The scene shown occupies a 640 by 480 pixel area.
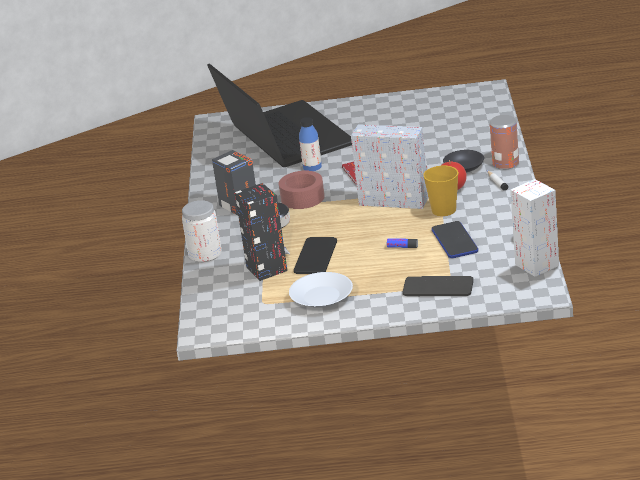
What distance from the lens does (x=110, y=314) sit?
5.474m

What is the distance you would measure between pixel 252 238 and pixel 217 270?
0.526 feet

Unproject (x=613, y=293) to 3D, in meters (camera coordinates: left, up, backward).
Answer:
(-0.888, -0.162, -5.251)

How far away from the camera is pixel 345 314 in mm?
3786

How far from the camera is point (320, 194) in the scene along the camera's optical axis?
13.871ft

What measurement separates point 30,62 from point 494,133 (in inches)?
105.75

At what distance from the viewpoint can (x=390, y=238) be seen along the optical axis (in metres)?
4.007

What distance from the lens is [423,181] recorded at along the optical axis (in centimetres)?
414.1

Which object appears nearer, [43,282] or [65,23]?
[43,282]

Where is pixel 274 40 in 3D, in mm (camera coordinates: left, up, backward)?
(182, 797, -6932)

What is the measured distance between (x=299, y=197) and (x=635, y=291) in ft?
4.825

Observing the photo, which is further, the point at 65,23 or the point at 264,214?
the point at 65,23

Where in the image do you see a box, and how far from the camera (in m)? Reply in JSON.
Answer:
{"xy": [389, 166], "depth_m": 4.117}

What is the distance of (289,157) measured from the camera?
174.72 inches

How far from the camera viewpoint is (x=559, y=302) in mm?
3730

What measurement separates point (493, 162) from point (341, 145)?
16.48 inches

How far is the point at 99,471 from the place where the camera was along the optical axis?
4.768 meters

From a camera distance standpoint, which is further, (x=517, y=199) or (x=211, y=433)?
(x=211, y=433)
